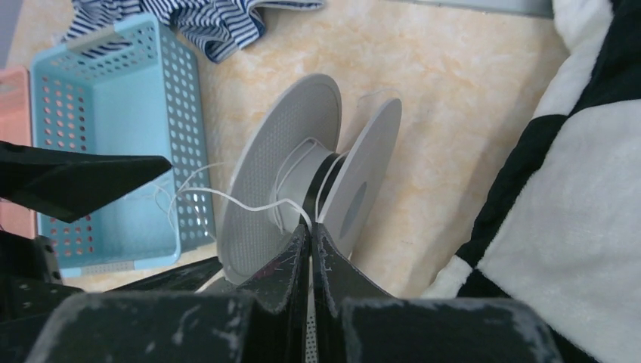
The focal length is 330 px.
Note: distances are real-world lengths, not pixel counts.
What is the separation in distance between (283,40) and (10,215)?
534mm

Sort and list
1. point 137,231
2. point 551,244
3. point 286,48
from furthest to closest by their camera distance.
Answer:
1. point 137,231
2. point 286,48
3. point 551,244

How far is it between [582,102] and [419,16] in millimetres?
203

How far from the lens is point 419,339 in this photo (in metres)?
0.031

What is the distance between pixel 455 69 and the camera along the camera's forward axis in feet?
1.198

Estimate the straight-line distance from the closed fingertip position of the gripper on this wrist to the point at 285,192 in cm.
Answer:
11.6

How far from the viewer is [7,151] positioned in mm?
171

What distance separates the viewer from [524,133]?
0.294 metres

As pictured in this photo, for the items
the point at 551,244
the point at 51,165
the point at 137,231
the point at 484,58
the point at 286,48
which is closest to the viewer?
the point at 51,165

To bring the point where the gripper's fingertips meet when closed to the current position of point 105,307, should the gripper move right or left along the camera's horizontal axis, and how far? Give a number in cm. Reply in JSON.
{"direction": "left", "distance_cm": 1.8}

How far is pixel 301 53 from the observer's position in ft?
1.370

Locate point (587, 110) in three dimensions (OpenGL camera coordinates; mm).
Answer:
(196, 54, -237)

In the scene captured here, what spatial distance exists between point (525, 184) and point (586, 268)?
0.323ft

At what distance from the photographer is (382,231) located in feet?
1.232

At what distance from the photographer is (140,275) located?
46.4cm

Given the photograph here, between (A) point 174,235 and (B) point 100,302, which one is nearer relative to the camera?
(B) point 100,302

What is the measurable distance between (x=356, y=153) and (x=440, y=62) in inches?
9.47

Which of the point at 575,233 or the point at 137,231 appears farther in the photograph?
the point at 137,231

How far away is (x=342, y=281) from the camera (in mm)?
82

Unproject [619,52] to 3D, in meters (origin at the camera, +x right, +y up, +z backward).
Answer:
(0.215, 0.094, -0.232)

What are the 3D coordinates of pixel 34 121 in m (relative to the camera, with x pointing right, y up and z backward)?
(-0.376, 0.082, -0.424)

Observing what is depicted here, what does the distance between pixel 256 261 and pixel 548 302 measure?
0.693 ft

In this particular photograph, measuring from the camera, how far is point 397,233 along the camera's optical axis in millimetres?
370

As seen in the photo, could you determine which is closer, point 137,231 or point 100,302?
point 100,302

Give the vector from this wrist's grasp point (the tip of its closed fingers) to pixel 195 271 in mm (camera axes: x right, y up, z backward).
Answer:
(-65, -28, -31)

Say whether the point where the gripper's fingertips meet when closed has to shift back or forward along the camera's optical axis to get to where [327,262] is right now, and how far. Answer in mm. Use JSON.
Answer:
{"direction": "back", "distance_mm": 53}

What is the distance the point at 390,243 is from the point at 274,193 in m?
0.172
